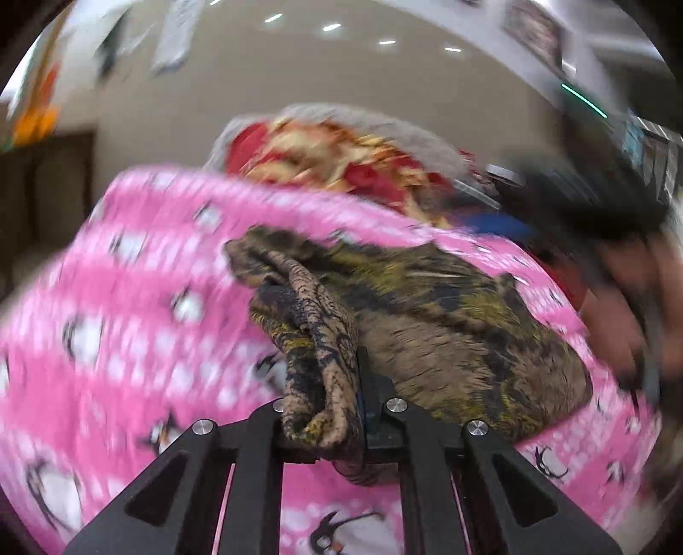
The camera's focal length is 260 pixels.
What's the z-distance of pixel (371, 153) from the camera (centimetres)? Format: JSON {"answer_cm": 85.5}
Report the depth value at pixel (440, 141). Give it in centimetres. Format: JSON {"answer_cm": 103.0}
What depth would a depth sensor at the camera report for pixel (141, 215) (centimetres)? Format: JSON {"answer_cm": 25.9}
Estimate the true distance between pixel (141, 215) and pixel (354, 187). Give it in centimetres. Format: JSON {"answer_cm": 64.7}
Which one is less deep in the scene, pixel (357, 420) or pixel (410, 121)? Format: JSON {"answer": "pixel (357, 420)"}
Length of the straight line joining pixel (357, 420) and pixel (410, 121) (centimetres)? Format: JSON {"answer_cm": 143.6}
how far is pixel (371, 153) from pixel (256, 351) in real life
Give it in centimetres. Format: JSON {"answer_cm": 86.5}
